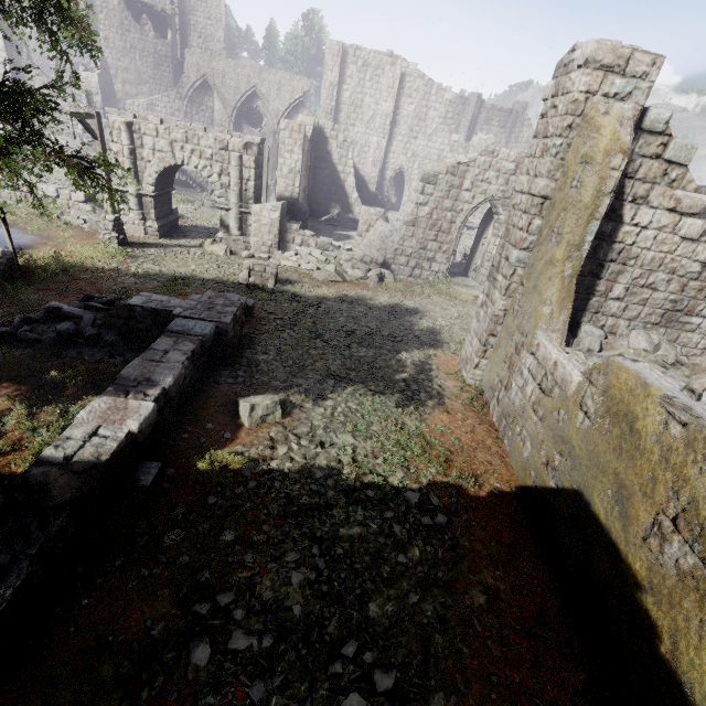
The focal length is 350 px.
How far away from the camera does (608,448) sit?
4609 mm

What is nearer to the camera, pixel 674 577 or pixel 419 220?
pixel 674 577

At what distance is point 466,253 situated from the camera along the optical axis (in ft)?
75.6

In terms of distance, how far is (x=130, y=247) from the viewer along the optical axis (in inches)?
598

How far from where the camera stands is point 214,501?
5.22m

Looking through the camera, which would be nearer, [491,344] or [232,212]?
[491,344]

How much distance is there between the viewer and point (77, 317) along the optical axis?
8.45 metres

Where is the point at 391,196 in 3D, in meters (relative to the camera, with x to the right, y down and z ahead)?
(4.63, -18.99, 42.94)

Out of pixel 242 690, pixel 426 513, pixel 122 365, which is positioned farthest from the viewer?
pixel 122 365

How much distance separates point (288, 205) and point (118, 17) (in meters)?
32.1

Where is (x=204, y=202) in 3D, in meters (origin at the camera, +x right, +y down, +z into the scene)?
(-10.47, -10.63, 24.92)

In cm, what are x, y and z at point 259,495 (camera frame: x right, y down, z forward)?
(-145, 222, 548)

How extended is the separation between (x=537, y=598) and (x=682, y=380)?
492cm

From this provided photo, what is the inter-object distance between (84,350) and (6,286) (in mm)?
4350

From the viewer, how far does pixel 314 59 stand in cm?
6100

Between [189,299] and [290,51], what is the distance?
6899 cm

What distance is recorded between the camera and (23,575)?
11.0 ft

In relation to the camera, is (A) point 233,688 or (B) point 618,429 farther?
(B) point 618,429

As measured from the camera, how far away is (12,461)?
5223 mm

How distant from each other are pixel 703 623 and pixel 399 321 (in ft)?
34.1

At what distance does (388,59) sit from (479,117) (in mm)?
14453

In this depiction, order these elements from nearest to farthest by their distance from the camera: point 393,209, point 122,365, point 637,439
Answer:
point 637,439 → point 122,365 → point 393,209

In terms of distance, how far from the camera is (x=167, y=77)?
3644 centimetres
